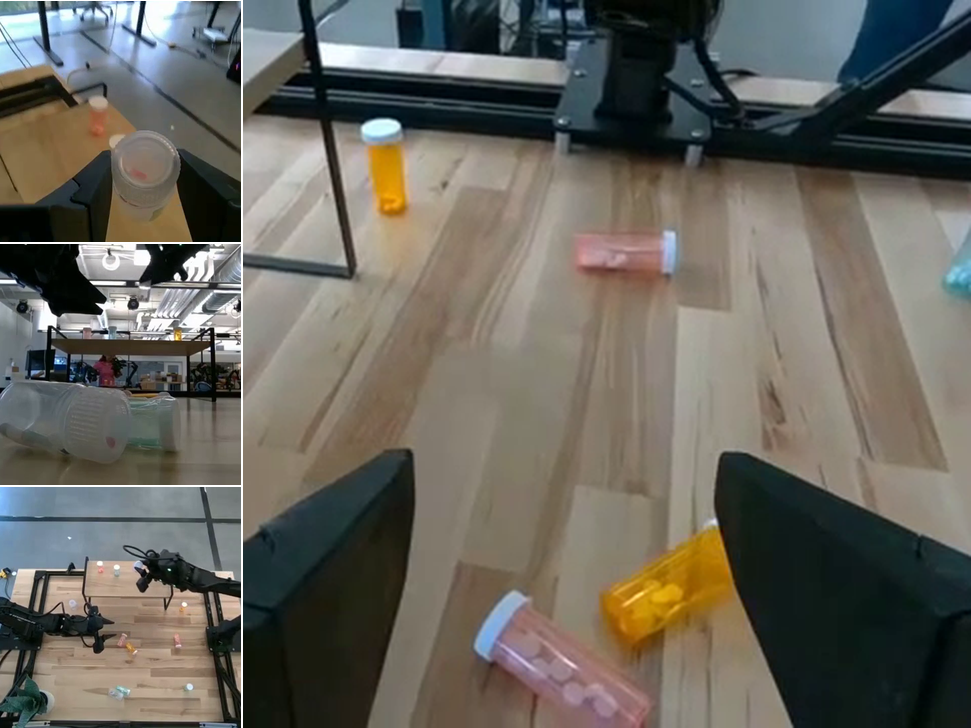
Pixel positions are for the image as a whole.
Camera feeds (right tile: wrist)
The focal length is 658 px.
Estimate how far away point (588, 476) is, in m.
0.313
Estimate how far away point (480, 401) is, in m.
0.348
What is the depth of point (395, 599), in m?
0.094
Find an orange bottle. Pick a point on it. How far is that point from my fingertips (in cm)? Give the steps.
Where the fingertips would meet: at (579, 484), depth ≈ 11.0 cm
Orange bottle: at (670, 583), depth ≈ 26.2 cm
Forward = object depth − fingertip depth = 26.2 − 11.0 = 15.2 cm
Right of the fingertips ≈ 5.1 cm
Down from the fingertips ≈ 6.7 cm
Straight-line distance = √(forward² + right² + down²) = √(15.2² + 5.1² + 6.7²) = 17.4 cm
